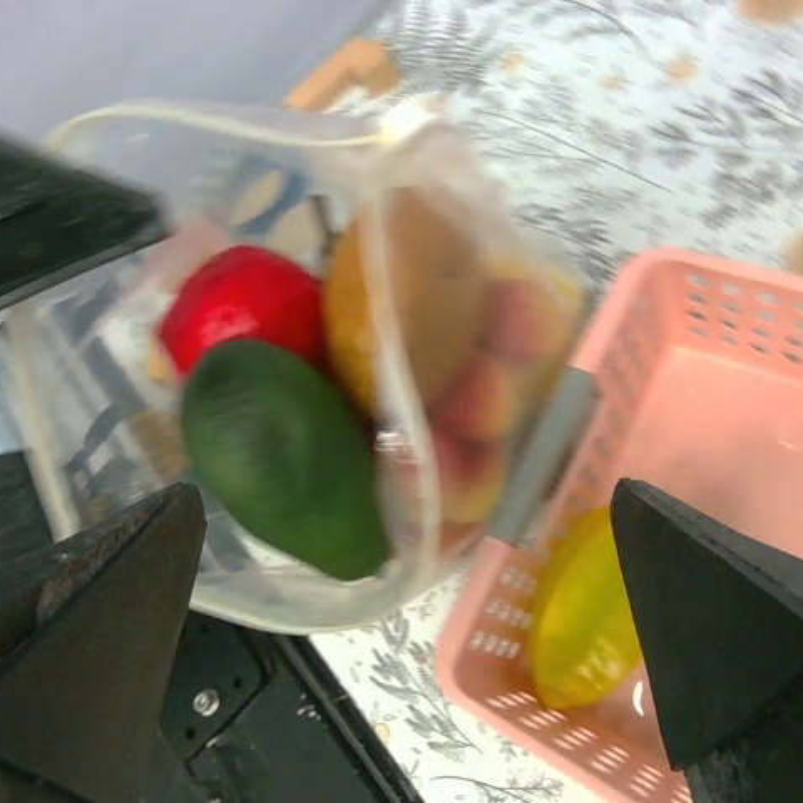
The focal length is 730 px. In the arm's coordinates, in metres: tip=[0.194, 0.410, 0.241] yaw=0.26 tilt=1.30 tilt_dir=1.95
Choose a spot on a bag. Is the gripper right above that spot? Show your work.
Bag: pixel (332, 335)
Where the gripper would land: (583, 607)
Gap right in the picture ≈ -0.056 m
Gap up in the picture ≈ 0.083 m
Picture right, in the arm's axes = (cos(yaw), sin(yaw)) = (cos(0.26), sin(0.26)) = (0.966, 0.257)
Picture up, in the arm's axes = (-sin(yaw), cos(yaw)) = (-0.257, 0.966)
Move = gap right × picture right + gap up × picture up = -0.056 × (0.966, 0.257) + 0.083 × (-0.257, 0.966) = (-0.075, 0.066) m
Goal = tip + move = (0.194, 0.410) + (-0.075, 0.066) = (0.119, 0.476) m
Length of the move = √((-0.075)² + 0.066²) = 0.100 m
Lined up (within 0.02 m)? 0.100 ≥ 0.02, so no
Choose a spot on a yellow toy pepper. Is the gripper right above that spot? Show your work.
Yellow toy pepper: pixel (583, 643)
Where the gripper would land: (583, 607)
Gap right in the picture ≈ -0.003 m
Gap up in the picture ≈ -0.014 m
Picture right, in the arm's axes = (cos(yaw), sin(yaw)) = (cos(0.26), sin(0.26)) = (0.966, 0.257)
Picture up, in the arm's axes = (-sin(yaw), cos(yaw)) = (-0.257, 0.966)
Move = gap right × picture right + gap up × picture up = -0.003 × (0.966, 0.257) + (-0.014) × (-0.257, 0.966) = (0.001, -0.014) m
Goal = tip + move = (0.194, 0.410) + (0.001, -0.014) = (0.195, 0.396) m
Length of the move = √(0.001² + (-0.014)²) = 0.014 m
Lined up (within 0.02 m)? 0.014 < 0.02, so yes
